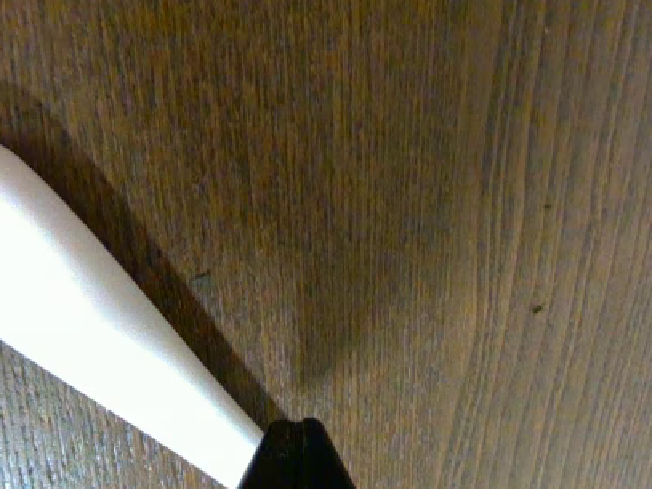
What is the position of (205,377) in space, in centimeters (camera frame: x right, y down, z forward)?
(-2.2, 2.5, 9.5)

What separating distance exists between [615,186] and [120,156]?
10.4 cm

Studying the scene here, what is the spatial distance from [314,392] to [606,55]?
0.09 m

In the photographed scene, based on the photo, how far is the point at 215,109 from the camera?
83 millimetres

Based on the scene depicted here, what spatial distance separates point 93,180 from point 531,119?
0.08 m

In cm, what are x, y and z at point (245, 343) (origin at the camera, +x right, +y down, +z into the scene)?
(-1.5, 1.9, 9.8)

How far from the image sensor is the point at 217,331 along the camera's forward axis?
0.10 meters

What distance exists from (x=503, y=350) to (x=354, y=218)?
5.2 cm

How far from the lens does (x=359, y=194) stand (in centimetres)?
9.7

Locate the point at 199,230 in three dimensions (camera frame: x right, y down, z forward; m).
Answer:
(-0.022, -0.002, 0.088)

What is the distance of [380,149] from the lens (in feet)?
0.31

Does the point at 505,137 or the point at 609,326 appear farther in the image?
the point at 609,326

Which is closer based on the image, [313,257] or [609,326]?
[313,257]

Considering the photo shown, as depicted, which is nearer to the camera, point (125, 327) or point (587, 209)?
point (125, 327)

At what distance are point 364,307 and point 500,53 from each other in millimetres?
54

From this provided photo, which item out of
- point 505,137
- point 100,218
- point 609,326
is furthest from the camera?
point 609,326

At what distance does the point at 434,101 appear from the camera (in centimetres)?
9.7

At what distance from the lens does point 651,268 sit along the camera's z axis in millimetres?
131

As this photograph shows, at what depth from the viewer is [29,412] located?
0.286 feet

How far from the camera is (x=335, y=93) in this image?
9.0 cm

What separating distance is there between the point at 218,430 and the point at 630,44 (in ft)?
0.37

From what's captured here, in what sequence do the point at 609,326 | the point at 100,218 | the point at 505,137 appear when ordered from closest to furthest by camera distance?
the point at 100,218, the point at 505,137, the point at 609,326

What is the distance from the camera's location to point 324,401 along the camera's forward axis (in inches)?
4.27
